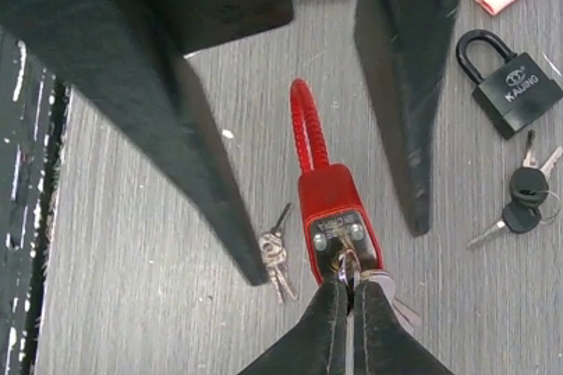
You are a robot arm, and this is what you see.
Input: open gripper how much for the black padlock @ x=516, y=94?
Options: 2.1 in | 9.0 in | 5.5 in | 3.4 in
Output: 2.1 in
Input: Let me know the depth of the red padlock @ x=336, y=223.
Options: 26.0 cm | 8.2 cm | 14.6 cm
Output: 14.6 cm
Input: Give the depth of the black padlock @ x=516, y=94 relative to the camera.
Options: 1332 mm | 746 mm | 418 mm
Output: 418 mm
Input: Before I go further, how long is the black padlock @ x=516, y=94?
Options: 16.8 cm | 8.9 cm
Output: 8.9 cm
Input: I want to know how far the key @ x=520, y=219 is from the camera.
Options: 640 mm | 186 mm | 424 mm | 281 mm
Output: 424 mm
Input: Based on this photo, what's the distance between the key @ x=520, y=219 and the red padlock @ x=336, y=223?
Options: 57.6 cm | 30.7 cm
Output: 30.7 cm
